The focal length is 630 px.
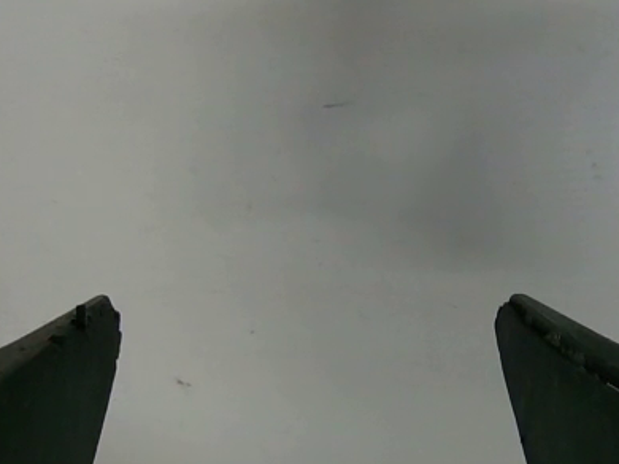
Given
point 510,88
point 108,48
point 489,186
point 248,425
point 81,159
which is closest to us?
point 510,88

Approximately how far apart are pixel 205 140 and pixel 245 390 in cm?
15.0

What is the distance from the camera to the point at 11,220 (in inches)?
13.73

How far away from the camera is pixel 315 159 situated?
10.07 inches

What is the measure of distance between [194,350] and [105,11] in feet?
0.60

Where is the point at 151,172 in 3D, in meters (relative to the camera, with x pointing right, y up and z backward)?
(-0.074, 0.028, -0.292)

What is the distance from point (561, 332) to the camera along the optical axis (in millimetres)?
115

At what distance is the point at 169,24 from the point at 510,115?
0.14 meters

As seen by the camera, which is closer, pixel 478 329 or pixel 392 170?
pixel 392 170

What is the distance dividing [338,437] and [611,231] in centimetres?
18.6

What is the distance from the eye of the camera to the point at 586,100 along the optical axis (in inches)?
8.07

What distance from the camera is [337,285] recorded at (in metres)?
0.29

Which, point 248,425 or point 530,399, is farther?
point 248,425

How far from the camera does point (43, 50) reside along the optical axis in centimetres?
27.9

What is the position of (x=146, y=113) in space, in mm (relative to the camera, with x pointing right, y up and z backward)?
(-72, 52, -275)

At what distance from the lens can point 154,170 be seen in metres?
0.29

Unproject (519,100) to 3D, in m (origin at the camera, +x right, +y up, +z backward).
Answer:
(0.073, 0.045, -0.213)

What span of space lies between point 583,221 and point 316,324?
13.3 centimetres

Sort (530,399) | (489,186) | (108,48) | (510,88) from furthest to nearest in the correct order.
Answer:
(108,48) > (489,186) > (510,88) > (530,399)

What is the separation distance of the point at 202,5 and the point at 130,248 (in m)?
0.14

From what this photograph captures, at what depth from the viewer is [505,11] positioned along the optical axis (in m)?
0.20

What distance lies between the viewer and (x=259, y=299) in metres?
0.31

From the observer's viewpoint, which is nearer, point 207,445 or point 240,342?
point 240,342
